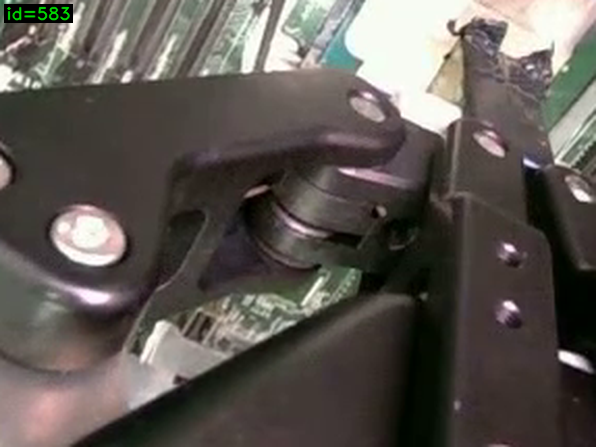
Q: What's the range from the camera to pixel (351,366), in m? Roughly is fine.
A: 0.08 metres
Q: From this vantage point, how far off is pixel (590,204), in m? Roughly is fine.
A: 0.12 metres
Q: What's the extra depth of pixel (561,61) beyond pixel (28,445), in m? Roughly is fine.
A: 0.10 metres
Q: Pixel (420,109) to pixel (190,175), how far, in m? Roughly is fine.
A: 0.07 metres
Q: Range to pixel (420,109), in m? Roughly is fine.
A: 0.15 metres
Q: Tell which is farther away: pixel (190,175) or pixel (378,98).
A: pixel (378,98)
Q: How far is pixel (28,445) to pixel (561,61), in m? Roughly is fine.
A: 0.13 metres
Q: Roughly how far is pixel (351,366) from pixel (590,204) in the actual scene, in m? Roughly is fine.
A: 0.06 metres
